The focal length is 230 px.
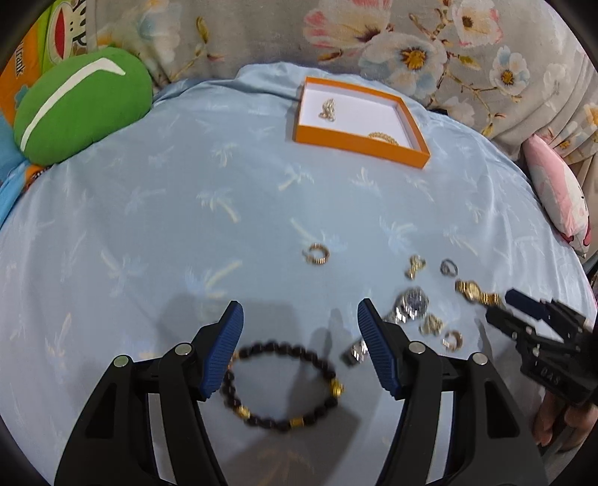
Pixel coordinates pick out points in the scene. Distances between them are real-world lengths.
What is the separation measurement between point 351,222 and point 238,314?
0.14 m

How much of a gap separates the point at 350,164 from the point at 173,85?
470mm

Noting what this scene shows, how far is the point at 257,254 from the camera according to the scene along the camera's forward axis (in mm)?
174

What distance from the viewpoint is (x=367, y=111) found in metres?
0.38

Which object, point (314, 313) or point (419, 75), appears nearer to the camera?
point (314, 313)

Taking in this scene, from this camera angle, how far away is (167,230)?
0.576ft

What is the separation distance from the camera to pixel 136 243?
16.1 centimetres

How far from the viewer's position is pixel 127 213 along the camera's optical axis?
17.9 cm

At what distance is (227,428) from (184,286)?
9.9cm

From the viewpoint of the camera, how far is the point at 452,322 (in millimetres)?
154

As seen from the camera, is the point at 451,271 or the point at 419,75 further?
the point at 419,75

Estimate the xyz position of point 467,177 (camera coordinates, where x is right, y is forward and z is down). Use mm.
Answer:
(309, 327, -120)

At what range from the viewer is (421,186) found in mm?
279

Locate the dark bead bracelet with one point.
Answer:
[280,387]

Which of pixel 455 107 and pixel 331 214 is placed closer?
pixel 331 214

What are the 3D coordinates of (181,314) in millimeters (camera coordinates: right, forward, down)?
(-78, 133, 48)

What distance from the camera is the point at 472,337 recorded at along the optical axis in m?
0.14
